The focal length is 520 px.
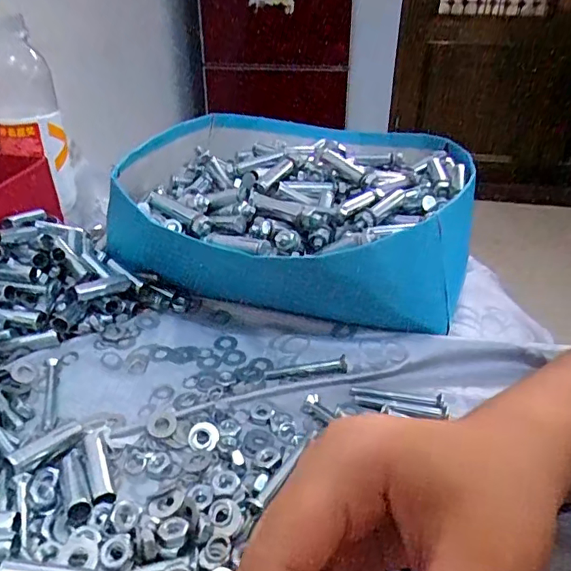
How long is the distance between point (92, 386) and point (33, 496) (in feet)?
0.30

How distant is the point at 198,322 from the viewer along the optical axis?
0.39 metres

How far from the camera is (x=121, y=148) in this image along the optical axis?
1.48 metres

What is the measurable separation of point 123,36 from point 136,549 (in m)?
1.03

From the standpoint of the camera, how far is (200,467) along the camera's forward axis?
0.28 m

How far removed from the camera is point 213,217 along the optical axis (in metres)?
0.36

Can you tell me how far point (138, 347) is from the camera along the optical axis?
0.37 m

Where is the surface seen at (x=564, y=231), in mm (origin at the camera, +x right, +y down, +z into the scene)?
(348, -67, 653)

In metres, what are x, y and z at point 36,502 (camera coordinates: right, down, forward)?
(-0.117, 0.102, 0.246)

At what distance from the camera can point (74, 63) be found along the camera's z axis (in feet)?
3.63

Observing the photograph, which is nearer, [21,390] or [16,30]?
[21,390]

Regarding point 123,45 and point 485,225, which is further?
point 123,45

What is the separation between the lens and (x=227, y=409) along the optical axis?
0.31 m

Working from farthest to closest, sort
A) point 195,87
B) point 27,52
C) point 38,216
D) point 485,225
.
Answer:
point 195,87 > point 485,225 > point 27,52 > point 38,216

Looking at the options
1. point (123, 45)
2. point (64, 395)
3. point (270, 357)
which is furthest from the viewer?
point (123, 45)

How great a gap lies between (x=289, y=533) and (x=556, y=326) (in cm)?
76.1

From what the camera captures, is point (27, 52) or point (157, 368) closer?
point (157, 368)

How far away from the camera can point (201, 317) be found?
15.58 inches

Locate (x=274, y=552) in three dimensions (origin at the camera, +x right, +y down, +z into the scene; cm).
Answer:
(-0.3, 6.5, 12.8)

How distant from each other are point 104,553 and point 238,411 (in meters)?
0.11

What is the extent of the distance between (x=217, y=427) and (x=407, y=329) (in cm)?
15.2

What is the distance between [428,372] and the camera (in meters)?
0.34

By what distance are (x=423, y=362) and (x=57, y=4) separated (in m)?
1.00
